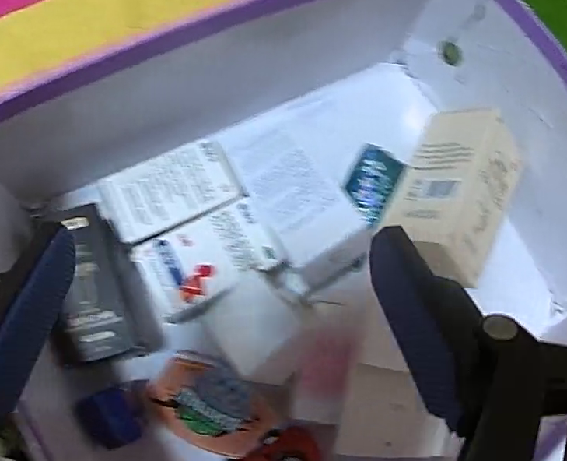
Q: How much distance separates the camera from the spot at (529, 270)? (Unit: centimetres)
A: 30.9 cm
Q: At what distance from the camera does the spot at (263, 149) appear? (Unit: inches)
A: 10.3 in
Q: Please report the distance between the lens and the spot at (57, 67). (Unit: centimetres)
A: 18.6 cm
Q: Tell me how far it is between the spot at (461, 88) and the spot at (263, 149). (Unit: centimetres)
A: 15.0 cm
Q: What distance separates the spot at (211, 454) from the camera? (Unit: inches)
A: 9.7 in
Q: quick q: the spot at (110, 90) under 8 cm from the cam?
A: no
